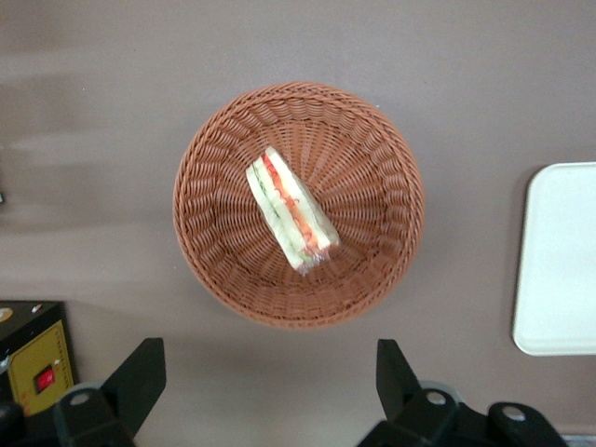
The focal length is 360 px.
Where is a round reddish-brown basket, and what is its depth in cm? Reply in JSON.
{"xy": [372, 140], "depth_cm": 41.6}
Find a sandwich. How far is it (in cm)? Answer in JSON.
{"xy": [291, 212], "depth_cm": 37.7}
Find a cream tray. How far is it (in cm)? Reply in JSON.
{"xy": [559, 262], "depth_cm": 47.8}
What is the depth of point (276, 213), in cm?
38.7
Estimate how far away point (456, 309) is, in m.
0.503
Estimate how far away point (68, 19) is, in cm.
43.3
